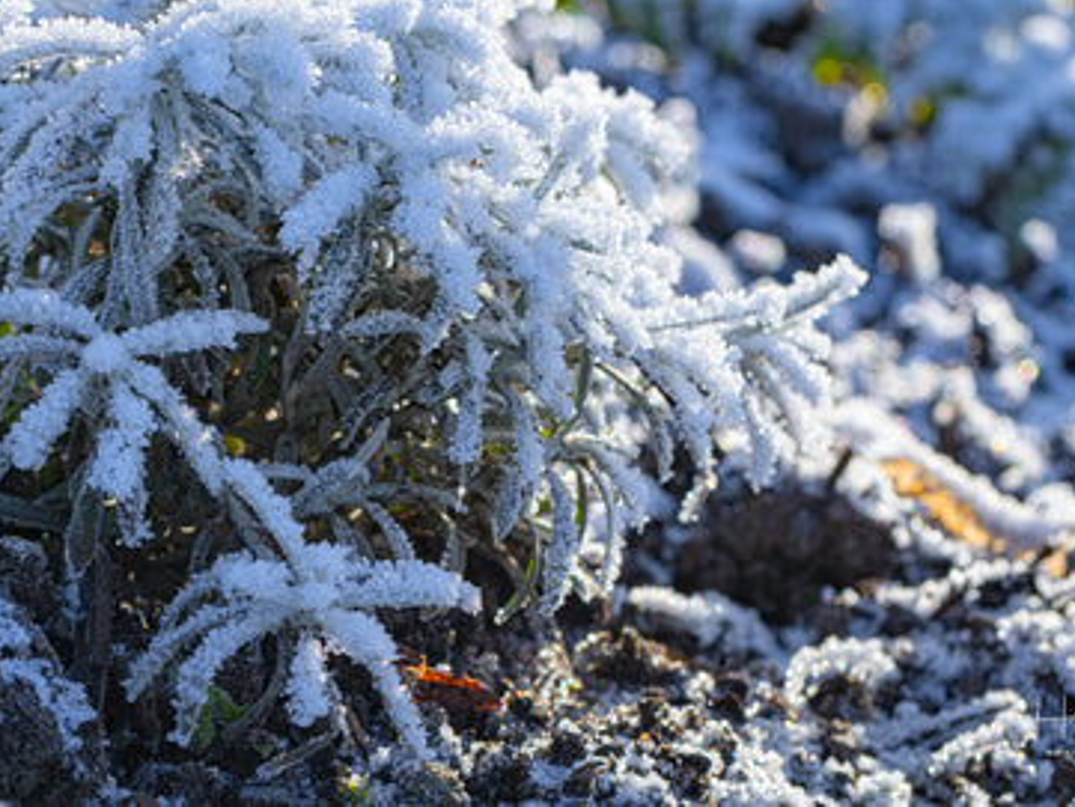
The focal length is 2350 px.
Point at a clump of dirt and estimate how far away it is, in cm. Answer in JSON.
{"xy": [784, 552], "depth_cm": 70.0}
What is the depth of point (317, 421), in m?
0.593
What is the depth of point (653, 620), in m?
0.654
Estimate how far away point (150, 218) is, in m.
0.526
